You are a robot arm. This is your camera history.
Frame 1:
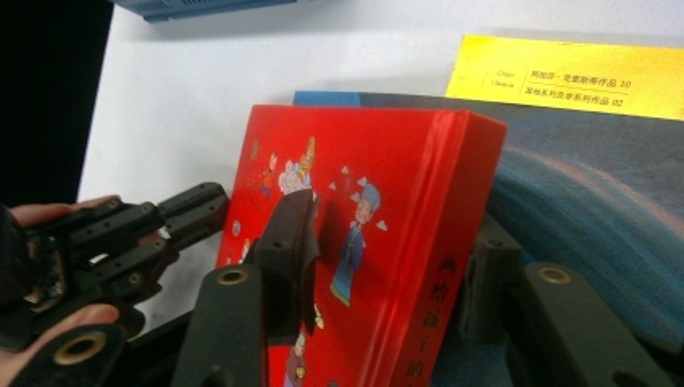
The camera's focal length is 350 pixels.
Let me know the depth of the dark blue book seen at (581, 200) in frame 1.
9.5 cm
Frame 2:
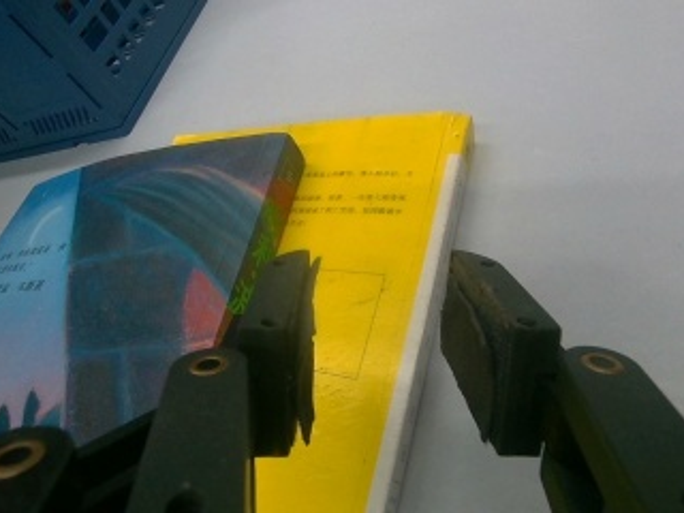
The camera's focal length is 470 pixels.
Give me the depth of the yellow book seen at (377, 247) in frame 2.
15.0 cm
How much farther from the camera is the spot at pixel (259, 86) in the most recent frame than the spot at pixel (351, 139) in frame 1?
17.1 cm
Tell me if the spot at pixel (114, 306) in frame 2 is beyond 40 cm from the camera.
No
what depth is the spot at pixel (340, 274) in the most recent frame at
14.9 cm
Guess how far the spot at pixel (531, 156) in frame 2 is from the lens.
16.7 cm
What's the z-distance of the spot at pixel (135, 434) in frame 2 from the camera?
6.4 cm
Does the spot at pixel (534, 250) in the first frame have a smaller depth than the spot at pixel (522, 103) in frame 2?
Yes
